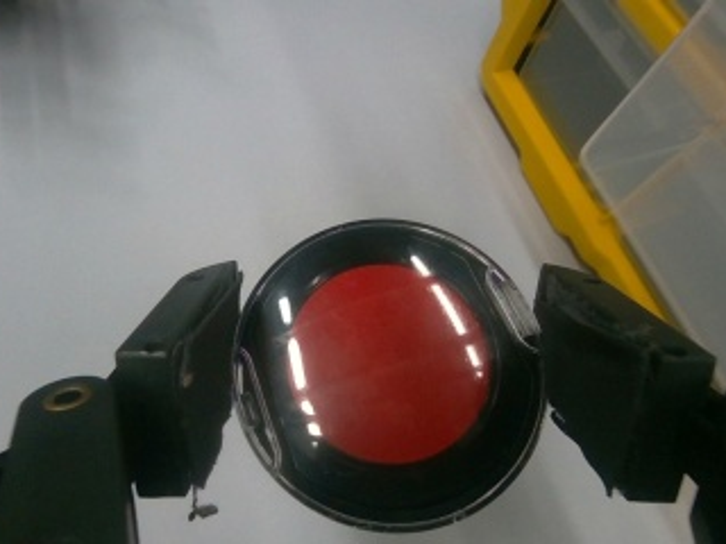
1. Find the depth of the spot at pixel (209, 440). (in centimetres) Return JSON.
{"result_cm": 7.4}
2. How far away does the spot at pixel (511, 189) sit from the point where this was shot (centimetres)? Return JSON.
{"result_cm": 32.1}
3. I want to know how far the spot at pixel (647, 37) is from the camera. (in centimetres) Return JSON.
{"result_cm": 22.8}
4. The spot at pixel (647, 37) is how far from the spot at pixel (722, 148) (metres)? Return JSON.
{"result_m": 0.061}
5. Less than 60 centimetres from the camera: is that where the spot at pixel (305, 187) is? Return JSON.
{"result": true}
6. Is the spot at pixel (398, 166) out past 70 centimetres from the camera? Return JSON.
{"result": false}
